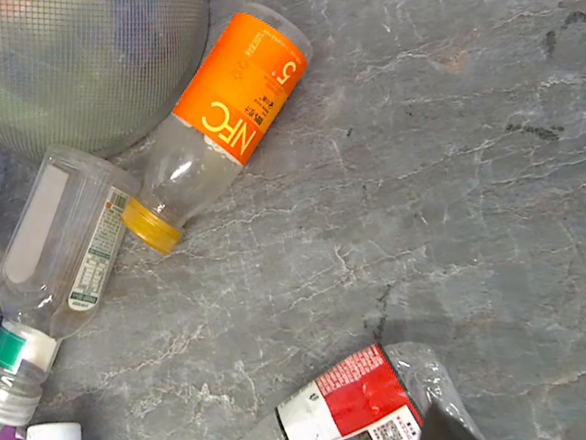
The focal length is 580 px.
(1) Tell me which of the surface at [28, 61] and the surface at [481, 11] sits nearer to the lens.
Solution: the surface at [28, 61]
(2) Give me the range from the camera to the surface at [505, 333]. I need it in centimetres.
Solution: 35.0 centimetres
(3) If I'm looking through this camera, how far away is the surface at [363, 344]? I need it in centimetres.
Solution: 36.0 centimetres
